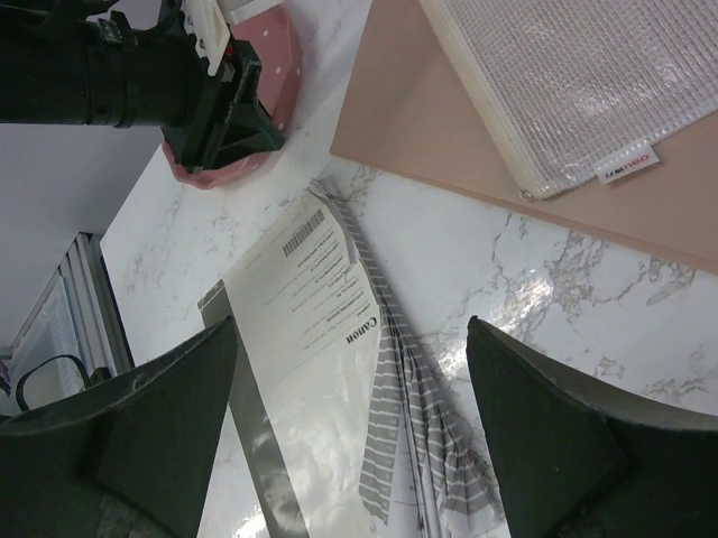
the surface at column 693, row 241 depth estimate: 20.6 centimetres
the surface at column 148, row 242 depth from viewpoint: 50.8 centimetres
d_depth(the surface at column 434, row 157, the surface at column 392, row 516): 4.8 centimetres
sensor-to-surface at column 298, row 470 distance: 32.0 centimetres
nearer of the surface at column 233, row 274 and the surface at column 123, row 165: the surface at column 233, row 274
